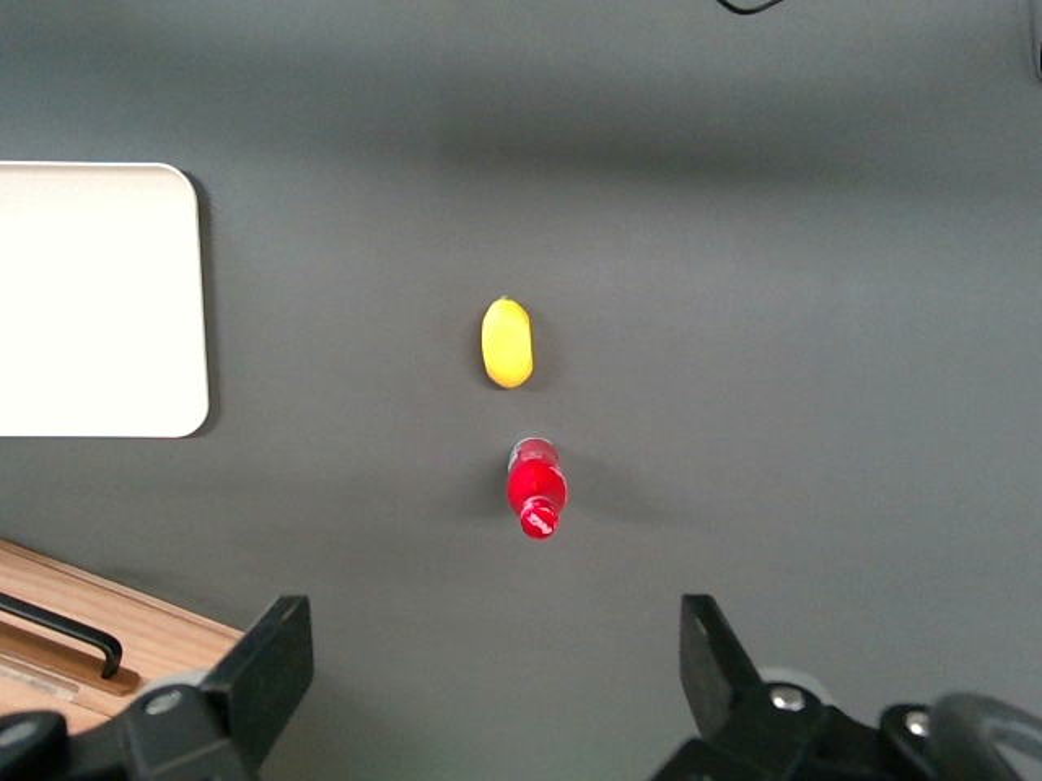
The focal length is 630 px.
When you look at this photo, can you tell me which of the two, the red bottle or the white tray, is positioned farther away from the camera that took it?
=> The white tray
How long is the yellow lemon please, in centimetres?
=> 8.5 centimeters
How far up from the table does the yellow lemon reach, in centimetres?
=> 5.0 centimeters
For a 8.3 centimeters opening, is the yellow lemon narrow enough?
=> Yes
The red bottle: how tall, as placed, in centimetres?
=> 18.1 centimeters
